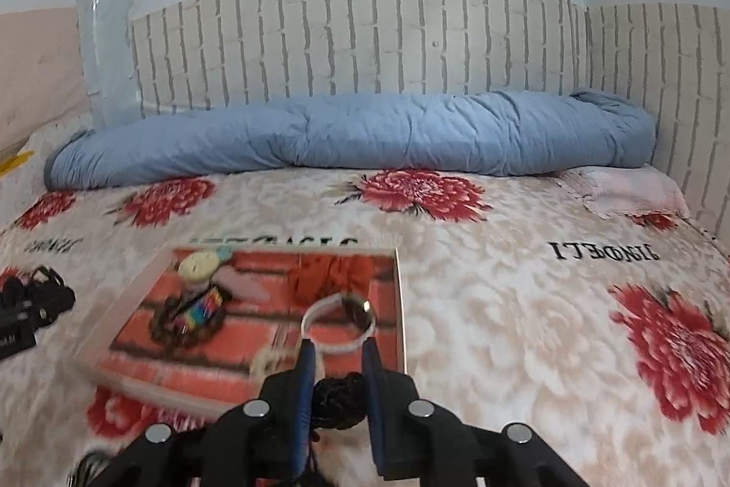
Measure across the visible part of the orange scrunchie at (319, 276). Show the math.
Physical size ≈ 9.3 cm
Edges: (288, 280), (371, 280)
Size in the image = 371 - 288 = 83 px
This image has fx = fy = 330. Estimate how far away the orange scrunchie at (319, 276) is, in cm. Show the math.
Depth = focal length × physical size / size in the image = 330 × 9.3 / 83 = 37.0 cm
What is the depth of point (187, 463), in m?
0.06
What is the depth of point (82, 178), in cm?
80.9
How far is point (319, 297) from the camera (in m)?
0.35
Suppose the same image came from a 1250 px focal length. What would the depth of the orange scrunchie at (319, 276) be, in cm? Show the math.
Depth = focal length × physical size / size in the image = 1250 × 9.3 / 83 = 140.1 cm
